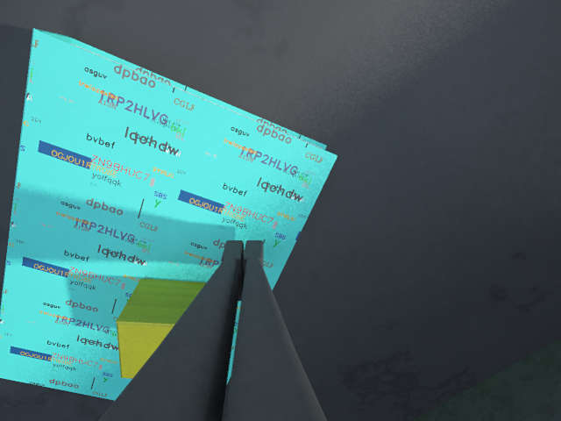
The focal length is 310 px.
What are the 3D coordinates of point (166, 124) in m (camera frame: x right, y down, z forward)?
(-0.044, -0.033, 0.121)

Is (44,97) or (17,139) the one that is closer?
(44,97)

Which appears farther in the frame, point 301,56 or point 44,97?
point 301,56

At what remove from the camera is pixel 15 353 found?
158 millimetres

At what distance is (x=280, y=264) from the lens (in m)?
0.149

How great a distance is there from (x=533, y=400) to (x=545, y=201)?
18.2 centimetres

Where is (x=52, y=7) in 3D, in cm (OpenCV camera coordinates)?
(-9.0, -8.0, 12.3)

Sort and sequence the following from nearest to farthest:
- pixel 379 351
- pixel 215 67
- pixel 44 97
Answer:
pixel 44 97
pixel 215 67
pixel 379 351

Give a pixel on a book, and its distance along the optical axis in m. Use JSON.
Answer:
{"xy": [131, 205], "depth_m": 0.133}

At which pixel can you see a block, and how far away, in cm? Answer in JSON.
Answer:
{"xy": [151, 319], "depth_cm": 12.2}

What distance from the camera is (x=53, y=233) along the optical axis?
5.31 inches

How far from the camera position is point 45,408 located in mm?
205

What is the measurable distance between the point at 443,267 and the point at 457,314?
0.128 feet

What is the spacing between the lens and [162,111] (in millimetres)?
119

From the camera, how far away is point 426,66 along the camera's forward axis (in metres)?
0.141

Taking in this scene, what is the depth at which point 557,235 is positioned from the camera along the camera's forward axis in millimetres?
182

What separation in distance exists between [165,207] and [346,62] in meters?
0.101

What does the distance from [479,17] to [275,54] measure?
0.293 feet

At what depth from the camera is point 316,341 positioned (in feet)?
0.656
